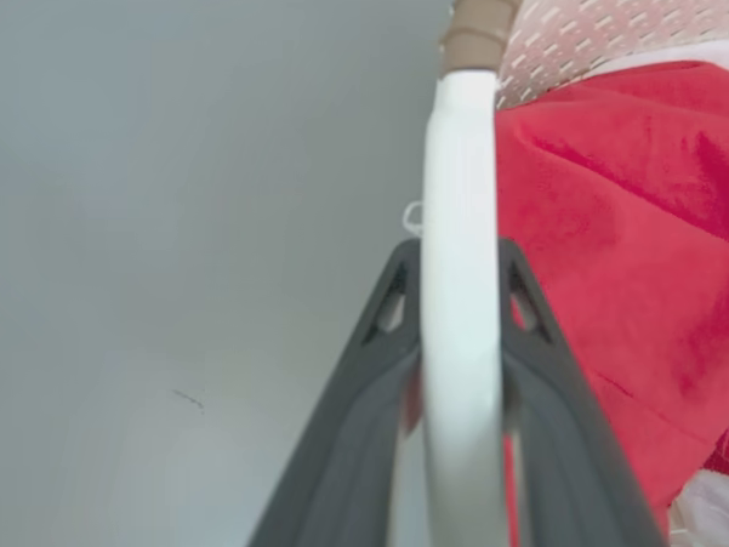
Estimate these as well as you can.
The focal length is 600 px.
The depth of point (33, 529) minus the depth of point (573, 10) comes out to 0.087 m.
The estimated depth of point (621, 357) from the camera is 0.131 m.
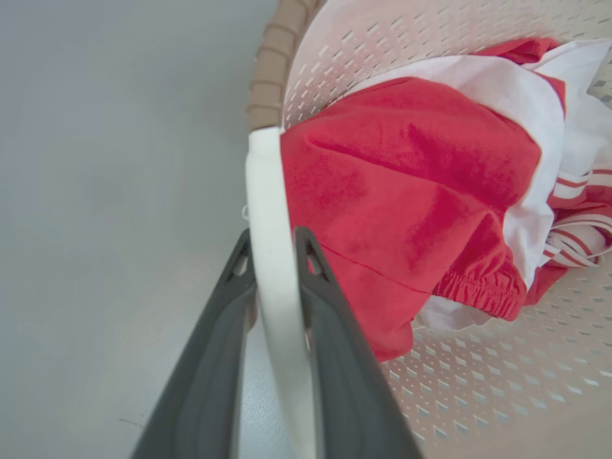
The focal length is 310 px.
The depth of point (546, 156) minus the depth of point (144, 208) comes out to -0.038 m.
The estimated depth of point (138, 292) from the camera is 0.217 m.
